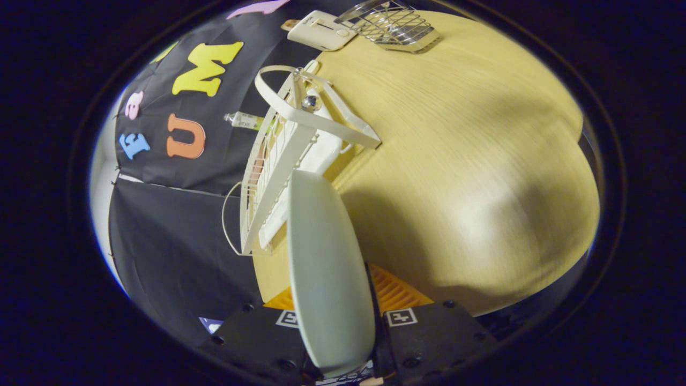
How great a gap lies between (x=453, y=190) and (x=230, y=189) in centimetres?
125.9

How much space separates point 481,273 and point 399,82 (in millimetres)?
218

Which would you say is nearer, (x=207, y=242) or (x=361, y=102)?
(x=361, y=102)

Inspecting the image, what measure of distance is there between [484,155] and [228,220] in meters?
1.17

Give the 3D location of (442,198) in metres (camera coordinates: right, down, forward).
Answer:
(0.064, 0.001, 0.106)

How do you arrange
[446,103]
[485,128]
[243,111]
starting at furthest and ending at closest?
1. [243,111]
2. [446,103]
3. [485,128]

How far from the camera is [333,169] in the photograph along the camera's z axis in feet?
0.71

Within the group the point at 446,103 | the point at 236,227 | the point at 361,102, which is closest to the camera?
the point at 446,103

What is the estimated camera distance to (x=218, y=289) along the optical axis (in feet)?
2.07

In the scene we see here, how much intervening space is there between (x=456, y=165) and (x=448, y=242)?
59mm

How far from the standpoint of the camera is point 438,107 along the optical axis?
11.0 cm

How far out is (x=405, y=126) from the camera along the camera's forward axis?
13.7cm

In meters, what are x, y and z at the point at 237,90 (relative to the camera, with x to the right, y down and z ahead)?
(-0.503, -0.558, 0.499)

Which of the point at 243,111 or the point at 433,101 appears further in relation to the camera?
the point at 243,111

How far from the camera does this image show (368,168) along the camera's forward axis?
167 mm

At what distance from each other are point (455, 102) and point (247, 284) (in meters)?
1.18

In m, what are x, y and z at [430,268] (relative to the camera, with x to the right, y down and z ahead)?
(0.057, 0.056, 0.101)

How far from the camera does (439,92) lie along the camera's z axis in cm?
10.7

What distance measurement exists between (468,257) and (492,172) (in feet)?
0.20

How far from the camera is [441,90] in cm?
10.5

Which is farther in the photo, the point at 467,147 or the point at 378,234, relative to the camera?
the point at 378,234

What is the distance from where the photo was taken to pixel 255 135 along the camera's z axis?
76.8 centimetres
